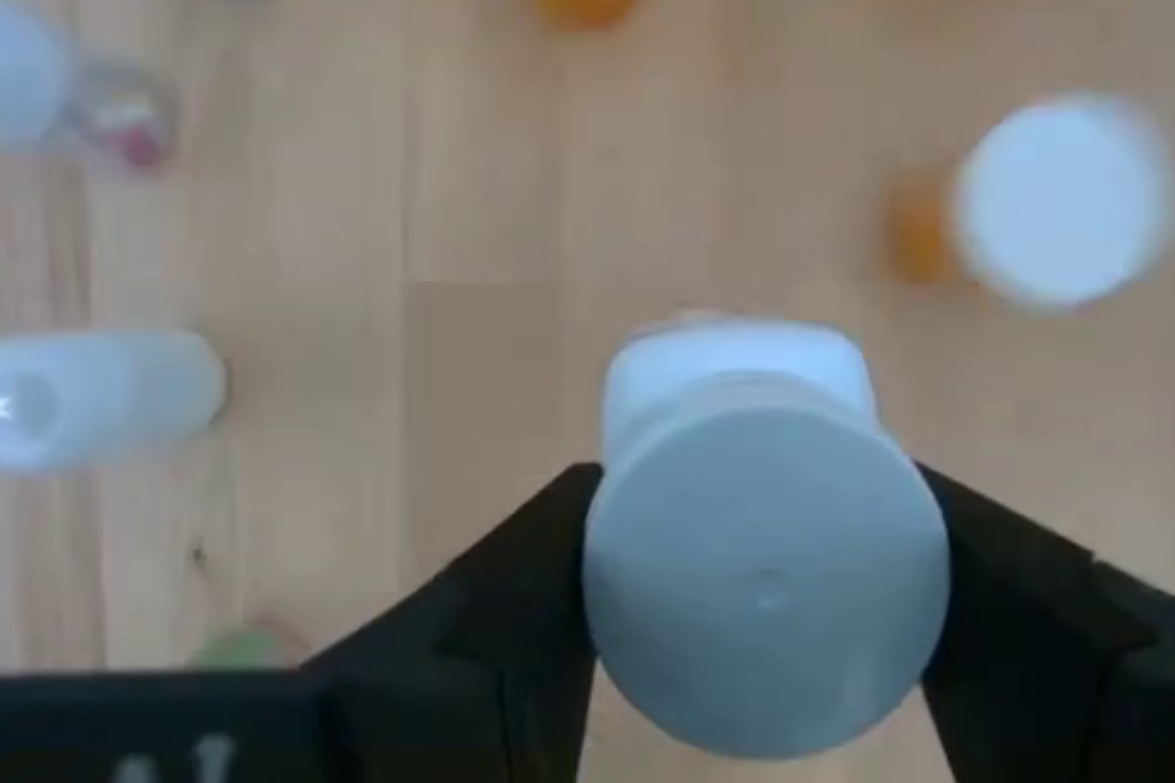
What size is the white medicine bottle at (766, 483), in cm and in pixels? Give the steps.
True size ≈ 5.1 cm
Edge pixels: (766, 321), (766, 759)
Size in the image = 759 − 321 = 438 px
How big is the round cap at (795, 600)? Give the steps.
True size ≈ 3.9 cm
Edge pixels: (623, 453), (905, 695)
Size in the image = √((905 − 623)² + (695 − 453)²) = 372 px
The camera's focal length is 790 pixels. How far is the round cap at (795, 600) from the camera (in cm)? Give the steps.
Distance from the camera = focal length × true size / size in the image = 790 × 3.9 / 372 = 8.3 cm
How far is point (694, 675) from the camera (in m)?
0.081
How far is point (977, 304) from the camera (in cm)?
24.0
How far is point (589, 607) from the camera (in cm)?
8.0
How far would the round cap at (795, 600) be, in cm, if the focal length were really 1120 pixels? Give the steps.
Distance from the camera = focal length × true size / size in the image = 1120 × 3.9 / 372 = 11.7 cm
